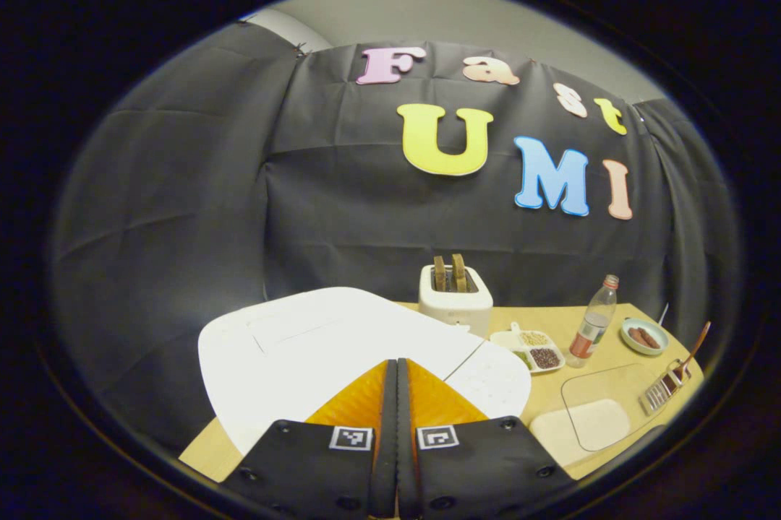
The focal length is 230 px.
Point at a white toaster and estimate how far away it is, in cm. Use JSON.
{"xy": [455, 308], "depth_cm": 38.4}
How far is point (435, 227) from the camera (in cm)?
74.1
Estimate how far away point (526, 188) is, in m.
0.680
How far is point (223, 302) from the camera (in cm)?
62.5
